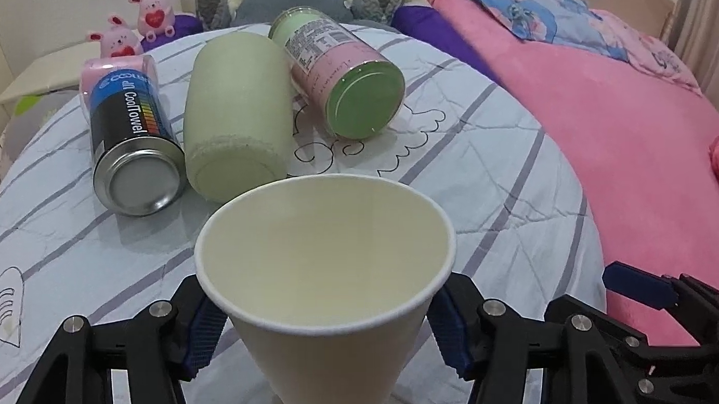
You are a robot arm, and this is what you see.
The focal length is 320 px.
In this photo, of the black-labelled can at pixel <136, 154> and the green lid at pixel <364, 100>, the one closer to the camera is the black-labelled can.
Weighing the pale green bottle against the pillow at pixel <535, 13> for camera distance, the nearer is the pale green bottle.
The green lid at pixel <364, 100> measures 6 cm across.
A string stretched from the black-labelled can at pixel <136, 154> to the green lid at pixel <364, 100> would measure 15 cm.
